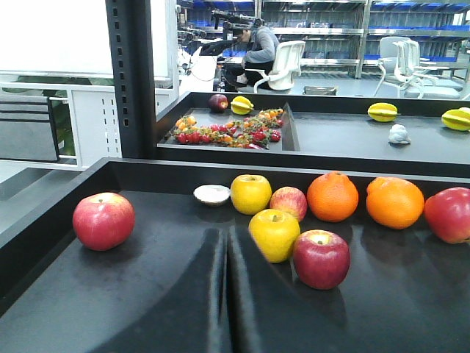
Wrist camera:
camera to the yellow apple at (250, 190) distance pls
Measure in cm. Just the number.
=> 68.5
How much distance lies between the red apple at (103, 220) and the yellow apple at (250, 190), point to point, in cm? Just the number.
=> 26.9
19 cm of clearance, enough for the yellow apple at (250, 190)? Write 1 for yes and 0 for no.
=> 1
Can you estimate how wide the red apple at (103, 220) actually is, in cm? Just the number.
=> 9.4
